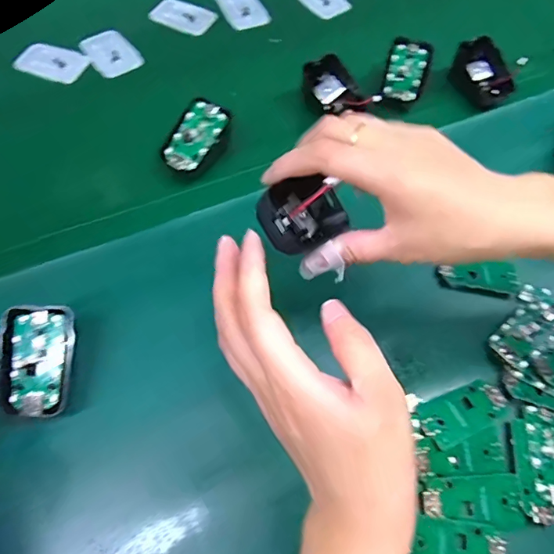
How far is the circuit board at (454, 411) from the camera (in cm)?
30.9
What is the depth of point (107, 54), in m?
0.478
